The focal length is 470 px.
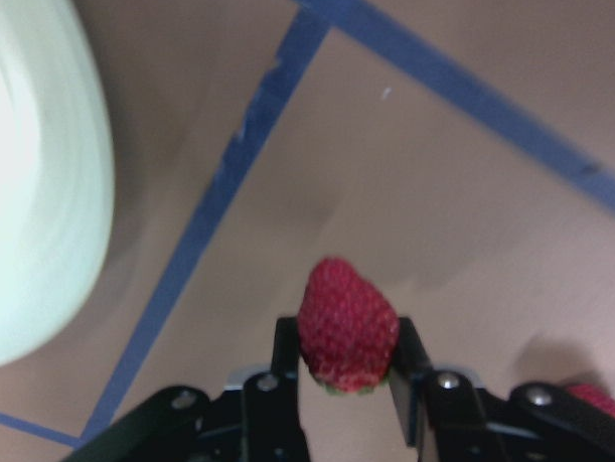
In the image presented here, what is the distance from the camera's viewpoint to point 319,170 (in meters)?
0.16

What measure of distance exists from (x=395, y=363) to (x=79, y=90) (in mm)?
123

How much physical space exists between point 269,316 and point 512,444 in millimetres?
114

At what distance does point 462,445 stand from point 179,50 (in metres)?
0.13

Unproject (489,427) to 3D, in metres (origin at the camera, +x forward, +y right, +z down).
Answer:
(0.088, 0.034, 0.037)

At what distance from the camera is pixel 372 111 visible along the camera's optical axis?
0.482 feet

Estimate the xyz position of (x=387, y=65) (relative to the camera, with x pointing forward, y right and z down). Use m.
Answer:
(0.140, 0.024, -0.049)

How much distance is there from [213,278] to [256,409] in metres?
0.09

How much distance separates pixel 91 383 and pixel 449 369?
0.583ft

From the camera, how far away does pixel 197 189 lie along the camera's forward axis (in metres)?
0.17

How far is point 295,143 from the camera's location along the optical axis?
0.15 m

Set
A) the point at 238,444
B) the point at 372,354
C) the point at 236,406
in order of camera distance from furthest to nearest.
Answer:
the point at 372,354, the point at 236,406, the point at 238,444

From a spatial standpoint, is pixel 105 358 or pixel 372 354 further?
pixel 105 358

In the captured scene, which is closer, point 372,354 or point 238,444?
point 238,444

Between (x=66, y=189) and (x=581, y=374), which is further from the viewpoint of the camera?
(x=581, y=374)

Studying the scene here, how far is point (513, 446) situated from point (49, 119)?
0.16 metres

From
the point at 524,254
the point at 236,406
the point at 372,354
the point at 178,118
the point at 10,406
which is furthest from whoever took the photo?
the point at 10,406

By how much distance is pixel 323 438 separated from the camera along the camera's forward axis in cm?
23.3

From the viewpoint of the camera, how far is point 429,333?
0.645ft

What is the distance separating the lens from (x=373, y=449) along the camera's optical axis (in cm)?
23.5

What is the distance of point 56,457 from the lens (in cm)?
24.5

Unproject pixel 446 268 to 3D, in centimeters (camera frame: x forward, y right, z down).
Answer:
(17.8, 5.3, 1.4)

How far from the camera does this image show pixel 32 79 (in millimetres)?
141
